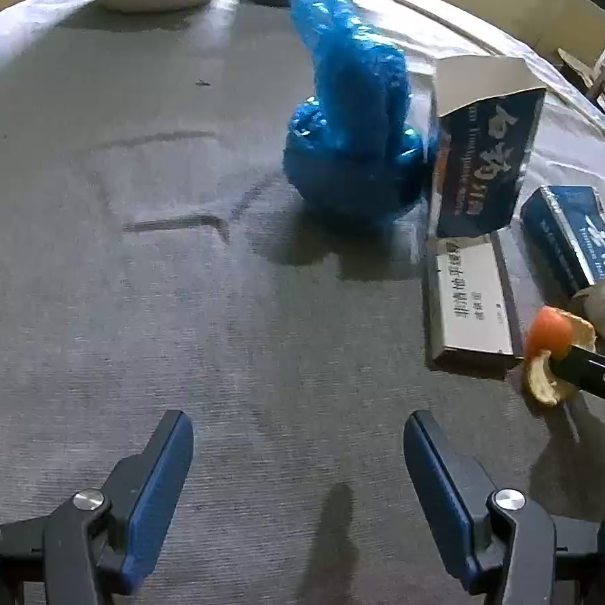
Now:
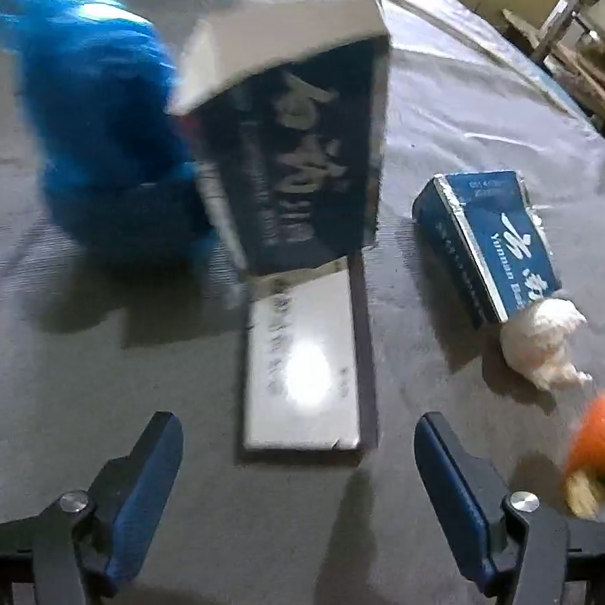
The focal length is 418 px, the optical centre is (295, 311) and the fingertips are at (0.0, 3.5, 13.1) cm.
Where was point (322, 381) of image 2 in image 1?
[487, 310]
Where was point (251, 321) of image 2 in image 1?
[437, 268]
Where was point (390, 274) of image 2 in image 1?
[510, 253]
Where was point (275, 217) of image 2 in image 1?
[466, 194]
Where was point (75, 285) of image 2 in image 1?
[297, 232]
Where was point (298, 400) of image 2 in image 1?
[474, 321]
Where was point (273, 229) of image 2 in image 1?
[462, 202]
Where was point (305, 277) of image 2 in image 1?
[466, 243]
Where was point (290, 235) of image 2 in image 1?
[469, 208]
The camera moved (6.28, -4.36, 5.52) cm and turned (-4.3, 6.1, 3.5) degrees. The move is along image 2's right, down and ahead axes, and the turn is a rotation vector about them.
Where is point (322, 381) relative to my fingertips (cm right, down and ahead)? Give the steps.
Match in image 1: (487, 310)
Lens distortion: too large to triangulate
Depth ≈ 14.1 cm
Right of the camera = (x - centre x) · depth / focal length = (322 - 295) · 14.1 / 418 = 0.9 cm
Down from the camera = (y - centre y) · depth / focal length = (381 - 311) · 14.1 / 418 = 2.4 cm
From the fingertips = (right, down, depth) - fingertips = (0.9, 2.4, 14.1) - (0.0, 3.5, 13.1) = (0.9, -1.1, 1.0) cm
If I closed now, would that point be between the fingertips? maybe
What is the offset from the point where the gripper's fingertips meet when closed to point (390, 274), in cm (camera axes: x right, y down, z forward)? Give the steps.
Match in image 1: (510, 253)
Lens distortion: too large to triangulate
Depth ≈ 19.1 cm
Right of the camera = (x - centre x) · depth / focal length = (390 - 295) · 19.1 / 418 = 4.3 cm
Down from the camera = (y - centre y) · depth / focal length = (274 - 311) · 19.1 / 418 = -1.7 cm
From the fingertips = (right, down, depth) - fingertips = (4.3, -1.7, 19.1) - (0.0, 3.5, 13.1) = (4.3, -5.2, 6.0) cm
If I closed now, would that point be between the fingertips? no
